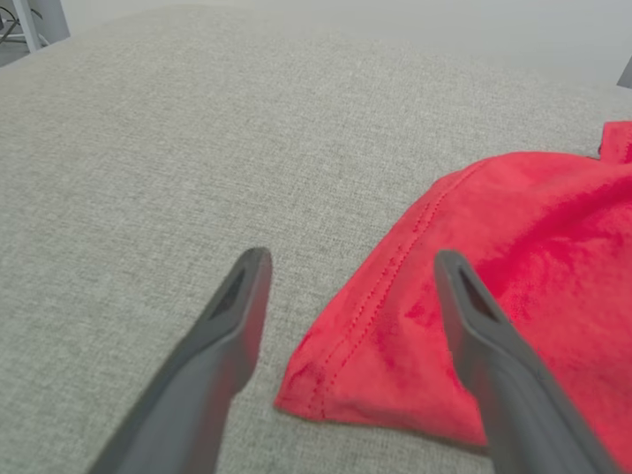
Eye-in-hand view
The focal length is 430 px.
what's the real distance the point at column 341, row 258 to the point at column 412, row 190
(in cm) 5.8 centimeters
What distance separates the point at column 341, row 258 from the camera? (in cm) 17.5 centimeters
Next, the distance between the point at column 84, row 72 and the point at column 564, row 410. (in cm) 32.9 centimeters
which is deeper the point at column 276, row 116 or the point at column 84, row 72 the point at column 84, row 72
How far away from the viewer does the point at column 465, row 421 sit? (in cm) 12.0 centimeters
i need the depth for the point at column 412, row 190
(in cm) 20.7 centimeters
depth of the point at column 610, row 379
(in cm) 12.8 centimeters
Could you check if the point at column 564, row 410 is closer to the camera than 5 centimeters? Reply YES or NO. NO
